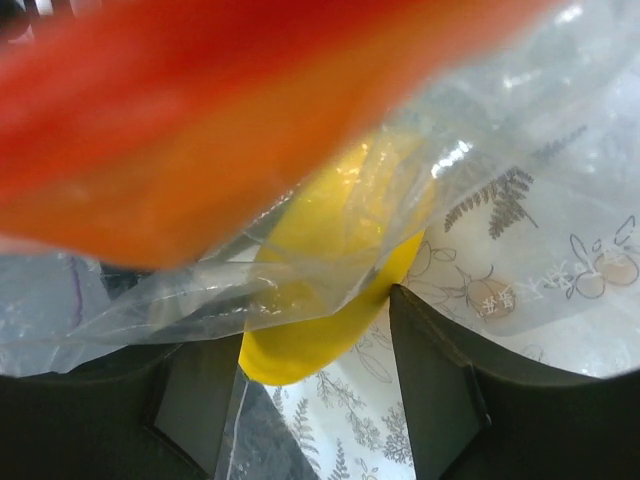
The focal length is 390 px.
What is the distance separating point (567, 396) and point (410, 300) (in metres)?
0.081

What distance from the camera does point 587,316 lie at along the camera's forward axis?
141mm

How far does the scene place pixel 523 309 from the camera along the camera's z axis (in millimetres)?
154

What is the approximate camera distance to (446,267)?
0.169m

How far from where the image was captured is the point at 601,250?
0.136 metres

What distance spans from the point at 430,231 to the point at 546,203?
46mm

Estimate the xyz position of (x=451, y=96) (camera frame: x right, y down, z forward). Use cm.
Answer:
(5.2, -5.9, 15.5)

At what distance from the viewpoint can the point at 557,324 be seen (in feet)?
0.483

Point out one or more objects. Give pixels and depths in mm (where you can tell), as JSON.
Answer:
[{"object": "orange-red zip strip", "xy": [200, 110]}, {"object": "yellow fruit", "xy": [320, 300], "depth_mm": 149}]

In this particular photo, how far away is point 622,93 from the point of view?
4.94 inches

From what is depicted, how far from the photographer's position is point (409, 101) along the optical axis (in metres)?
0.162

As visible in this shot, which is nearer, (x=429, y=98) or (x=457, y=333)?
(x=457, y=333)

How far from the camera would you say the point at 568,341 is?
146 millimetres

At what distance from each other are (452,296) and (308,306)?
0.066 m

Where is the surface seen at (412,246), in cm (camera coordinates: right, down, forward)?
(4.0, 0.1, 17.0)

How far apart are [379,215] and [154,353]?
106 millimetres

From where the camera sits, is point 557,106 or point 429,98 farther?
point 429,98

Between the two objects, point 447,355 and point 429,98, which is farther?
point 429,98
